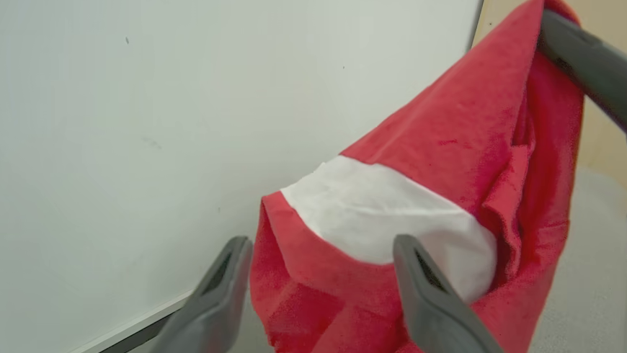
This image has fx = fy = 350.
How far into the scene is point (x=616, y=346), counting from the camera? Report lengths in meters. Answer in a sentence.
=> It's 0.417 meters away.
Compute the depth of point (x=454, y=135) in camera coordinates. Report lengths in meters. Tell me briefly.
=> About 0.136 meters.
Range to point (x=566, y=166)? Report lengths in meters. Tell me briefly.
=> Somewhere near 0.141 meters.
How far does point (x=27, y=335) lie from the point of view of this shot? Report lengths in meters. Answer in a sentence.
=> Its depth is about 0.546 meters.
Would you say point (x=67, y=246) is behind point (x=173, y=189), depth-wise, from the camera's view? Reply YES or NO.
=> NO
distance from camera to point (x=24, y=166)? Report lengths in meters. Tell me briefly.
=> Estimated at 0.494 meters.
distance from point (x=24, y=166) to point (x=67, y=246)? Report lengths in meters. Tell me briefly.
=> Straight line: 0.148 meters.
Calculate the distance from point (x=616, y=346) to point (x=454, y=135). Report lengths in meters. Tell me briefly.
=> Around 0.499 meters.
